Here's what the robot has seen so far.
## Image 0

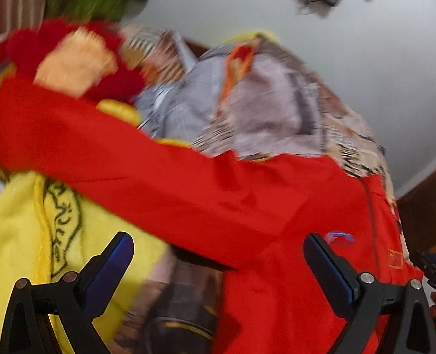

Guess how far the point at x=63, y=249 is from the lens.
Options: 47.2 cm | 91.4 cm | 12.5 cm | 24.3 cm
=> 12.5 cm
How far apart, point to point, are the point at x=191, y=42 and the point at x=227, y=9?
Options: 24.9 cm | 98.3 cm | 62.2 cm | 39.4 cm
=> 62.2 cm
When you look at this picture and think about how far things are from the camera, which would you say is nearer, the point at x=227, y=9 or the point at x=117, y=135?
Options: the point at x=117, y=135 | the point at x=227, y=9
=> the point at x=117, y=135
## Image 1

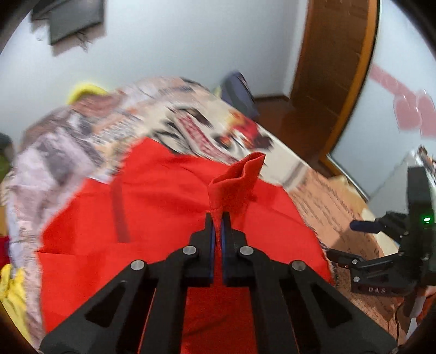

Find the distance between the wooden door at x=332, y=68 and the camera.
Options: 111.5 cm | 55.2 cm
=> 111.5 cm
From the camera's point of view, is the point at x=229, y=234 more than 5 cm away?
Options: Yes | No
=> Yes
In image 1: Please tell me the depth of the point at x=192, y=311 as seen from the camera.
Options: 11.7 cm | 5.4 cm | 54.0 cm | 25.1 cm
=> 11.7 cm
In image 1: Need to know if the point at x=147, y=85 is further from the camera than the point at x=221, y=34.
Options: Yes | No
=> No
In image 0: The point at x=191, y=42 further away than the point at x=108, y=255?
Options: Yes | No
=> Yes
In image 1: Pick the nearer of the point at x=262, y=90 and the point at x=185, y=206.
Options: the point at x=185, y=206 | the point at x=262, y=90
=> the point at x=185, y=206
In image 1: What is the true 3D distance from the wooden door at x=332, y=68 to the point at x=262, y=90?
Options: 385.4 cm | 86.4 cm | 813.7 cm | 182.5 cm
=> 86.4 cm
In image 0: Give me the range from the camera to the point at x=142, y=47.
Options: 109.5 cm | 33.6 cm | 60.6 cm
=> 60.6 cm
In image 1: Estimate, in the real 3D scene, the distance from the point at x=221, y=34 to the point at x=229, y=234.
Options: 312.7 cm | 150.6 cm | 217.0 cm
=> 150.6 cm
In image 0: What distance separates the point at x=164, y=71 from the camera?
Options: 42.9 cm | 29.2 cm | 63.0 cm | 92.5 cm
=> 63.0 cm
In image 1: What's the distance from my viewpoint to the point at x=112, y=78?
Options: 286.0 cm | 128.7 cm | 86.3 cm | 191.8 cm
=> 86.3 cm
